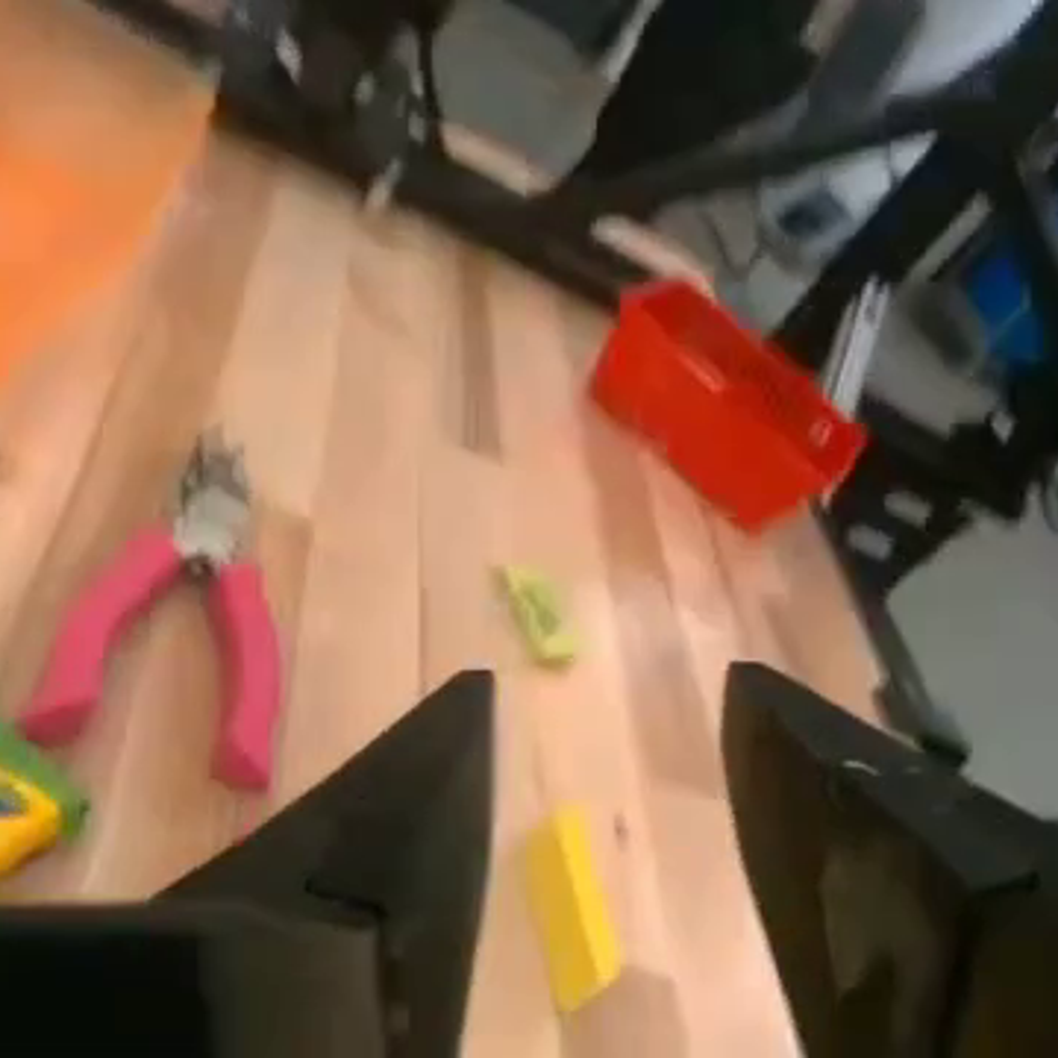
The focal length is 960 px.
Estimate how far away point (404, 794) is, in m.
0.073
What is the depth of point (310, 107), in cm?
53.1
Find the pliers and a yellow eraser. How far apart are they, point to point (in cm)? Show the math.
Pliers: at (177, 548), depth ~ 29.4 cm
Yellow eraser: at (580, 944), depth ~ 26.9 cm
Offset in the image plane ~ 16.7 cm
Depth offset = 29.4 - 26.9 = 2.5 cm
Straight-line distance = sqrt(offset in the image plane**2 + depth offset**2) = sqrt(16.7**2 + 2.5**2) = 16.9 cm
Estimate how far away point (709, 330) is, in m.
0.575
